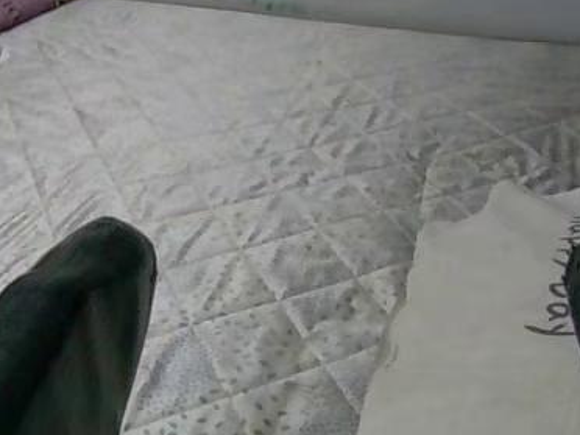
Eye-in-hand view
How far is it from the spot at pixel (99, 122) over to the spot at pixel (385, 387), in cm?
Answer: 74.1 centimetres
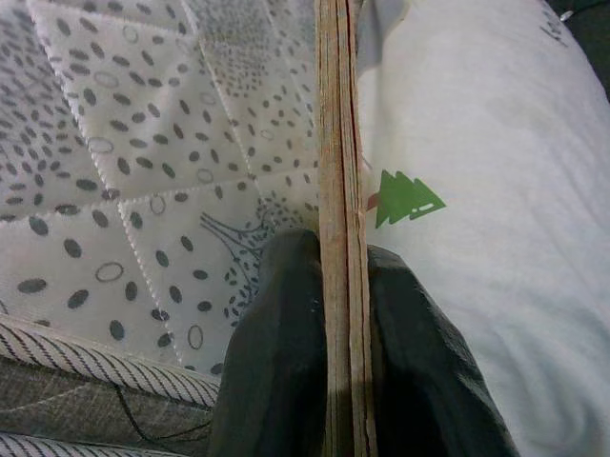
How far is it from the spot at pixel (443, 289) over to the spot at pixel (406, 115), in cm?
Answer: 13.8 centimetres
